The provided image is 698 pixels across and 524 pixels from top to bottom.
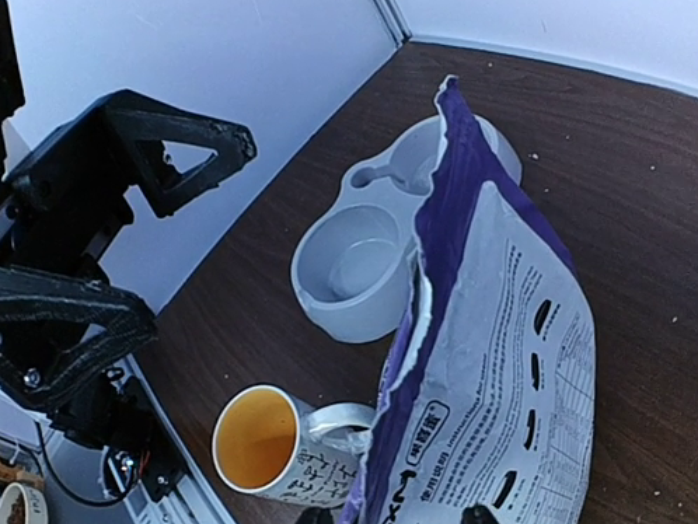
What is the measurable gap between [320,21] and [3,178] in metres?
0.69

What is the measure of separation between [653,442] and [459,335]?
275mm

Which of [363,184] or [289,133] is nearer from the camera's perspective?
[363,184]

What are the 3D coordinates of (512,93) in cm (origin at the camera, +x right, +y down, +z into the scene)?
(21.8, -23.1, 59.2)

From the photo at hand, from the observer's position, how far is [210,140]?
18.8 cm

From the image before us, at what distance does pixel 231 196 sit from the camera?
757 mm

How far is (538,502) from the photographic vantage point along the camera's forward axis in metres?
0.19

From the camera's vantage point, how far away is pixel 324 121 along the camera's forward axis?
2.719ft

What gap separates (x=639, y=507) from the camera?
281mm

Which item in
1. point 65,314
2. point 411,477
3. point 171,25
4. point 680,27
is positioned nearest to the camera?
point 65,314

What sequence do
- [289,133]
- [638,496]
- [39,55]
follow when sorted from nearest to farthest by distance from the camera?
[638,496] < [39,55] < [289,133]

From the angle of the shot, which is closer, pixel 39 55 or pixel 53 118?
pixel 39 55

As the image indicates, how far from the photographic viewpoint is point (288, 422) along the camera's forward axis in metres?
0.40

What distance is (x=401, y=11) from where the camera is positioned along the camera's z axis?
0.78m

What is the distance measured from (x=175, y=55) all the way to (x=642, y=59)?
64.3cm

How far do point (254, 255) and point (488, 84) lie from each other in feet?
1.34

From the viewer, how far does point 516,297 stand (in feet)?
0.62

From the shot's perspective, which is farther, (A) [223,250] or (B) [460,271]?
(A) [223,250]

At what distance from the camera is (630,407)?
1.077ft

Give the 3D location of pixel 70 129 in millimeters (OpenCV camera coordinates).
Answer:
(-122, -58, 179)

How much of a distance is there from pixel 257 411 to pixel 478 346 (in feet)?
0.89

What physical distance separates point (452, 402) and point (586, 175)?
40.9cm

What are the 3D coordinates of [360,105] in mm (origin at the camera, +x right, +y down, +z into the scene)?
(17, -251, 737)
